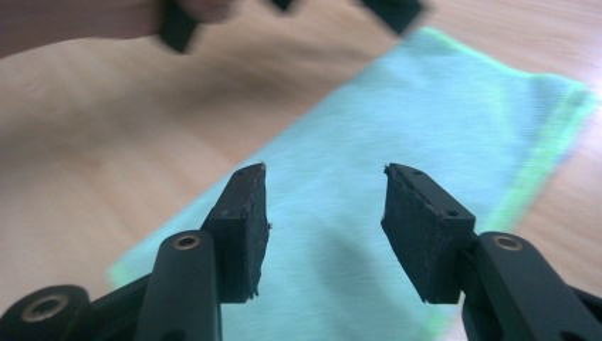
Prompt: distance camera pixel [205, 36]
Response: 276 millimeters

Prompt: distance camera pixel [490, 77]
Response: 213 millimeters

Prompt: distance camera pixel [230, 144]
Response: 192 millimeters

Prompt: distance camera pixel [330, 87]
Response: 219 millimeters

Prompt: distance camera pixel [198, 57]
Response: 256 millimeters

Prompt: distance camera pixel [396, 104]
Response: 204 millimeters

